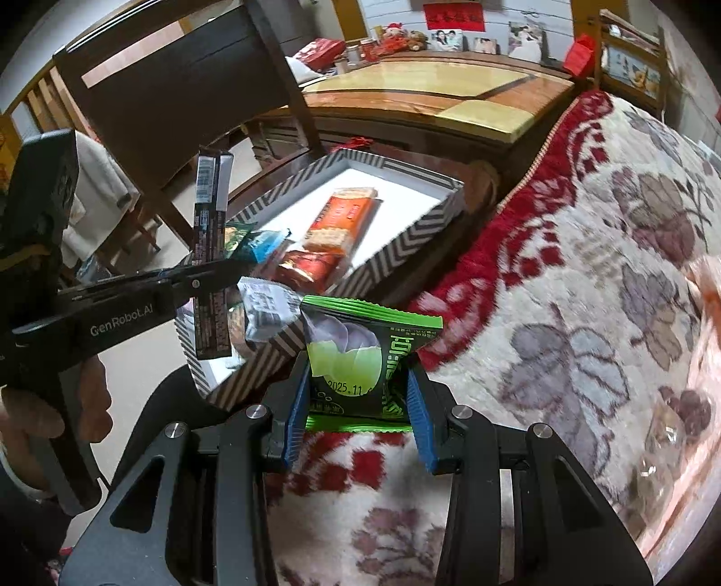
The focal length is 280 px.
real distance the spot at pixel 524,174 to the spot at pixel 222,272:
58.7 centimetres
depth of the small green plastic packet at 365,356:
10.4 centimetres
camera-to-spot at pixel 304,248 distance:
30.3 centimetres
